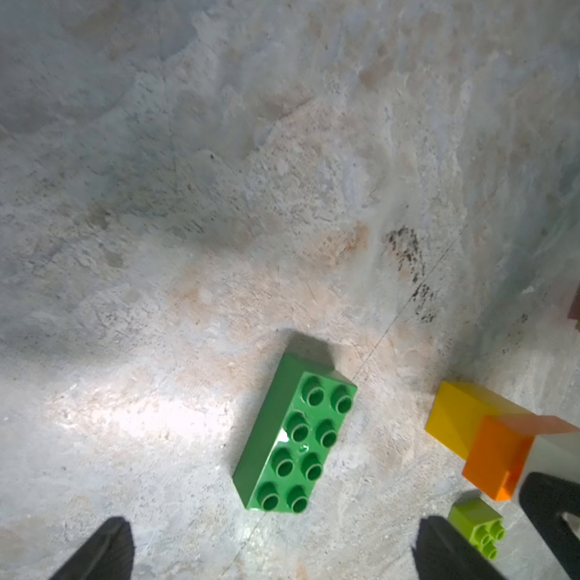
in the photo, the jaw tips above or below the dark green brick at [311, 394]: below
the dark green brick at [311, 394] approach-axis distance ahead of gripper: 7 cm
